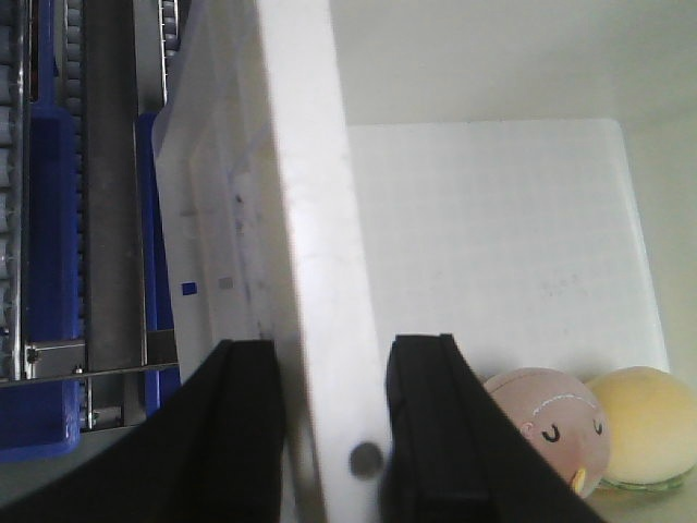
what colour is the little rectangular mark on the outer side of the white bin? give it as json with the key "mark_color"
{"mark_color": "blue"}

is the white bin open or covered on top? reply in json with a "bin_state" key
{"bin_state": "open"}

Looking at this photo, what's the depth of the pink ball @ (552, 426)? Roughly is fine. Write numbers in words.
Twenty-eight centimetres

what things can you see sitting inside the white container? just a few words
a pink round toy with a face and a yellow round toy

distance from camera to the spot at pixel (411, 451)? Roughly is fine. Write numbers in words.
Eight centimetres

